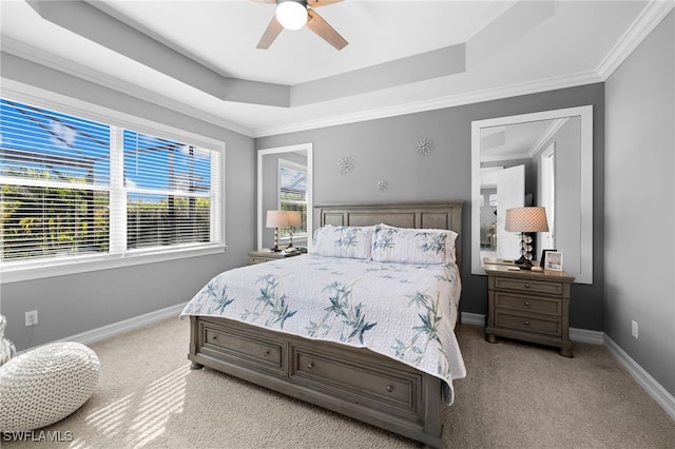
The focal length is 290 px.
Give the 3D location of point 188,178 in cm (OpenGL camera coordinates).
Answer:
(-192, 59, -377)

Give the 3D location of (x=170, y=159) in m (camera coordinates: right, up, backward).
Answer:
(-2.03, 0.79, -3.55)

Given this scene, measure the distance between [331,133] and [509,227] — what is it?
2.54m

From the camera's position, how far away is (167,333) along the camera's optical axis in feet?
9.95

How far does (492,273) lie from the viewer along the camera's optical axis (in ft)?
9.12

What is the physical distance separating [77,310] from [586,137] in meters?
5.12

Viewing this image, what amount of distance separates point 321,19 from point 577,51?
7.25 feet

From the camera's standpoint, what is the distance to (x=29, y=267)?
243 centimetres

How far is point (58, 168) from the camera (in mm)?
2604

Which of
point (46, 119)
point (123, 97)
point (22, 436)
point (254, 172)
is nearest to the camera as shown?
point (22, 436)

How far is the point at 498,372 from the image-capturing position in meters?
2.28

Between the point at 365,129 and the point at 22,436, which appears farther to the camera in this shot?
the point at 365,129

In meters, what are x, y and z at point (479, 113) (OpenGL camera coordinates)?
(1.59, 1.25, -3.29)

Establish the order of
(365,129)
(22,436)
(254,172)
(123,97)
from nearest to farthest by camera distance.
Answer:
(22,436) < (123,97) < (365,129) < (254,172)

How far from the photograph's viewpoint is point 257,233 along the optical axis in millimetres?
4730

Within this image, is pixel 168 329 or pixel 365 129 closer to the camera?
pixel 168 329

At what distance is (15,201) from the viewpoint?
2377 millimetres

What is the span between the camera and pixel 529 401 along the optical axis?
193 centimetres

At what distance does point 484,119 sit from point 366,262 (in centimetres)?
209

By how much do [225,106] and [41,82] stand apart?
1621 mm

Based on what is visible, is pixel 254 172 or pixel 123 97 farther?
pixel 254 172

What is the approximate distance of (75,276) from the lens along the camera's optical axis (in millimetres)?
2705

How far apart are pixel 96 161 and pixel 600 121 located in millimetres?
4896
